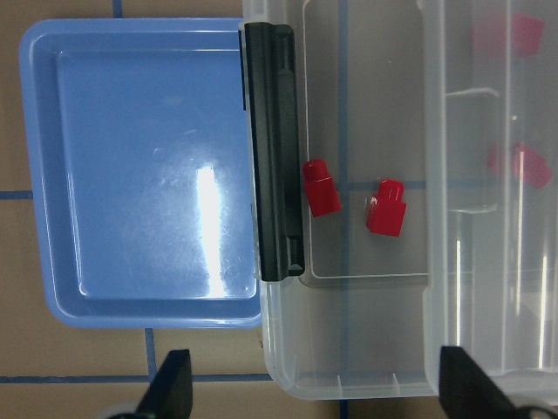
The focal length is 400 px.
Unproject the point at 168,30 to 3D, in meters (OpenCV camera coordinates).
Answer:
(-0.112, -0.179, 0.401)

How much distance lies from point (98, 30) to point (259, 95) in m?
0.238

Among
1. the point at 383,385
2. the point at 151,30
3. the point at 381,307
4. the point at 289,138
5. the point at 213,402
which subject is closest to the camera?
the point at 289,138

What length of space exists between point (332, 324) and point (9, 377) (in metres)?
0.412

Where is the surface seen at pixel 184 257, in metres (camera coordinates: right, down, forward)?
(-0.113, 0.055, 0.472)

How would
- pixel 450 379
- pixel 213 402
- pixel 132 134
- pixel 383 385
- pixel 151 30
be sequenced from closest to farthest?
pixel 450 379, pixel 383 385, pixel 151 30, pixel 132 134, pixel 213 402

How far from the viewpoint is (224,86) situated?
43.5 centimetres

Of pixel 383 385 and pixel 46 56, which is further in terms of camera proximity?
pixel 46 56

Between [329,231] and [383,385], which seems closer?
[383,385]

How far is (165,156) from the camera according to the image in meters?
0.450

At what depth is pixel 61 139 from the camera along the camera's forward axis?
0.446 m

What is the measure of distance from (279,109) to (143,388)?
0.411m

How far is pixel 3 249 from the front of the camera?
18.66 inches

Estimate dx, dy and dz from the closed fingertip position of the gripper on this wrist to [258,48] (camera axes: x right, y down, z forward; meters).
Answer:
(-0.027, -0.162, 0.101)

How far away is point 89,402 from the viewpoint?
1.679 feet

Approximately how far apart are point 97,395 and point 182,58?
42.4cm

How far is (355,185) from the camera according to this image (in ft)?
1.489

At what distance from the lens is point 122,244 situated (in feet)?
1.542

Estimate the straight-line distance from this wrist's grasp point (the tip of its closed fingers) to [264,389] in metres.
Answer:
0.384

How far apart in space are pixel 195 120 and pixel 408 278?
302 millimetres

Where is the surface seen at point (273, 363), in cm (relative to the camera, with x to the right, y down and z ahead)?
(-0.6, 11.7, 31.1)

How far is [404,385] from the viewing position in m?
0.309

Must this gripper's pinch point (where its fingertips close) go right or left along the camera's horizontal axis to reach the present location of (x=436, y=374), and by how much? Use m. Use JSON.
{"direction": "right", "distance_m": 0.111}

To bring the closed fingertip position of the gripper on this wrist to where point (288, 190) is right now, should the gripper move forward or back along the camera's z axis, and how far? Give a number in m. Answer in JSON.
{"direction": "forward", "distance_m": 0.123}

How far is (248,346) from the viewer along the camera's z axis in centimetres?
49.3

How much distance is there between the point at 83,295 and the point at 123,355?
0.295 ft

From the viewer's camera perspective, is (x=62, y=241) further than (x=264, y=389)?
No
